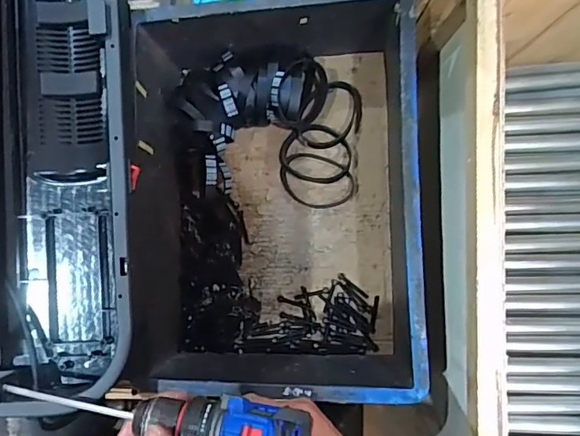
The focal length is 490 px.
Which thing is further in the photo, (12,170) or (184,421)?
(12,170)

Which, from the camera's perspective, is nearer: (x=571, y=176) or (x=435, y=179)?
(x=435, y=179)

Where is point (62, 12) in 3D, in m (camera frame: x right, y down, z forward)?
(-0.223, -0.201, 0.470)

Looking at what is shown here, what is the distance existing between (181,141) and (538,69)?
629mm

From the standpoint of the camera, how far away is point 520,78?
35.92 inches

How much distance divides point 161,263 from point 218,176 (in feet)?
0.483

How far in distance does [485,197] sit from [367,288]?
277 mm

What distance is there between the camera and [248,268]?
745 millimetres

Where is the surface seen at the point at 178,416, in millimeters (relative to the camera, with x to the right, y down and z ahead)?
(-86, 152, 368)

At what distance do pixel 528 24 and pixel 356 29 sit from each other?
0.790 feet

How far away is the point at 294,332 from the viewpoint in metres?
0.720

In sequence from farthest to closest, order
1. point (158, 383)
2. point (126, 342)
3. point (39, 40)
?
point (158, 383) > point (39, 40) > point (126, 342)

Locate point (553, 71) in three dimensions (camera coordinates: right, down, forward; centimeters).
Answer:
(44.9, -25.0, 90.2)

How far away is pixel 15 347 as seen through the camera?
44.4cm

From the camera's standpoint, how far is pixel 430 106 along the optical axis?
69.8 cm

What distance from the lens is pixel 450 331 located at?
624 mm

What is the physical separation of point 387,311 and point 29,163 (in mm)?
500

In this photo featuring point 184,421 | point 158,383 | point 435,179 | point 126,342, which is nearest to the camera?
point 184,421

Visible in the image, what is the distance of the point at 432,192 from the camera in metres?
0.692

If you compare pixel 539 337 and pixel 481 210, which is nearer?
pixel 481 210

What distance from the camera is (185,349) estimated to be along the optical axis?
2.344ft

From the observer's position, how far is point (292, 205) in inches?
28.96

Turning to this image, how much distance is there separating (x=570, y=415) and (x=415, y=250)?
62.7 centimetres
